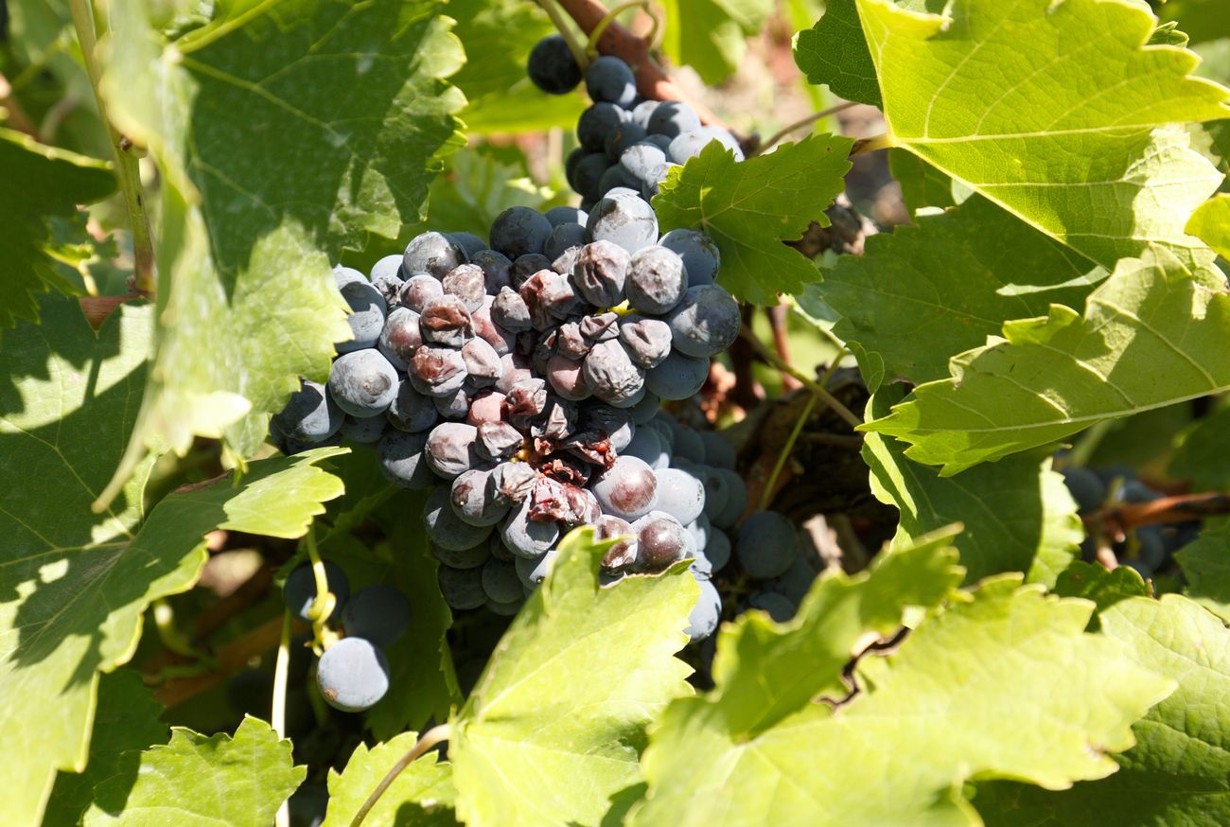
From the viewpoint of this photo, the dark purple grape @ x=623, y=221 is 29.5 cm away.
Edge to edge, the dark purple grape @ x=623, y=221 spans 1.5 cm.
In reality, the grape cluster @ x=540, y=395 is 10.2 cm wide.
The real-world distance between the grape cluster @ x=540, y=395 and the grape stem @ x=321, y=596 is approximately 7.4 cm.
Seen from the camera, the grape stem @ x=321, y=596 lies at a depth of 31.6 cm.
